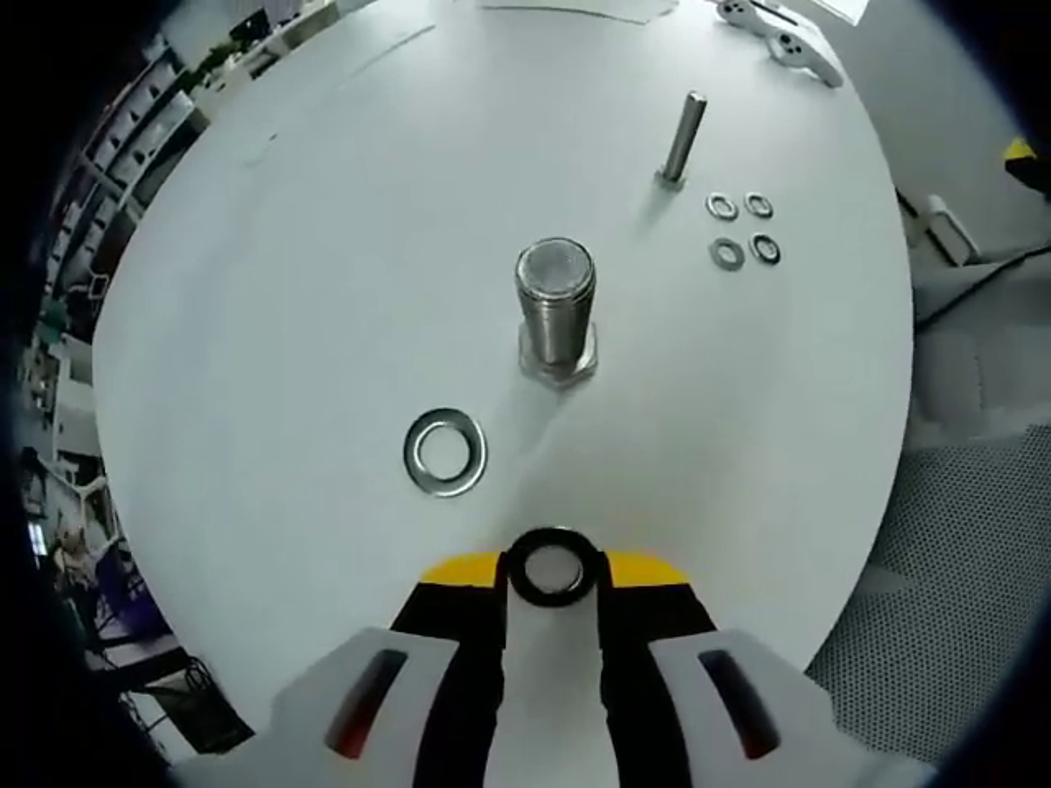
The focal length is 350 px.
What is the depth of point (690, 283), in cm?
14.4
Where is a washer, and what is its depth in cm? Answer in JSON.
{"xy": [447, 417], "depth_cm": 13.8}
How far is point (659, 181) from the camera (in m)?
0.155
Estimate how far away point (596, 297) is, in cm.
14.5
